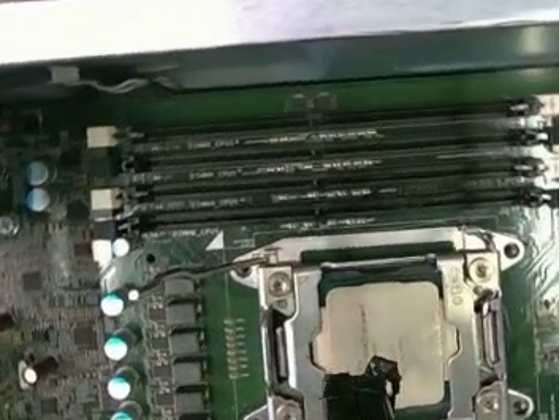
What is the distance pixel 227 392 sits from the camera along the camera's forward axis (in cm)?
23.1

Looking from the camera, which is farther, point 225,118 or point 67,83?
point 225,118

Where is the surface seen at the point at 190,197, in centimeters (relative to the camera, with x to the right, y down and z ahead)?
(-3.1, -0.5, 22.3)

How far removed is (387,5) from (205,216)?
6.41 inches

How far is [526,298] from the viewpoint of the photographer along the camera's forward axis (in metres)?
0.221

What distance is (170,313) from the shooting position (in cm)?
22.2

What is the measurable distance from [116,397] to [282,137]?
10.7cm

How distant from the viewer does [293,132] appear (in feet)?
0.716

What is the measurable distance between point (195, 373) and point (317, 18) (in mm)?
176

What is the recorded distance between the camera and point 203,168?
0.221 m

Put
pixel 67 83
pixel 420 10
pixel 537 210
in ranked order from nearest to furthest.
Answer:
pixel 420 10, pixel 67 83, pixel 537 210

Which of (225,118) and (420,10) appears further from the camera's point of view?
(225,118)

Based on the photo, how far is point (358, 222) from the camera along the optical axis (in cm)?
22.0

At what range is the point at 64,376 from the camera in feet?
0.767

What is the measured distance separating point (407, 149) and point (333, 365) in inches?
3.09

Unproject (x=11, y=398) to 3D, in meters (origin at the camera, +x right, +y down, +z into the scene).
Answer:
(-0.096, 0.067, 0.236)

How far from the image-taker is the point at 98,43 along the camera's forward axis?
7.0cm

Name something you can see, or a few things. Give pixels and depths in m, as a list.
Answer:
- cpu (399, 322): 0.216 m
- metal-framed socket (287, 322): 0.219 m
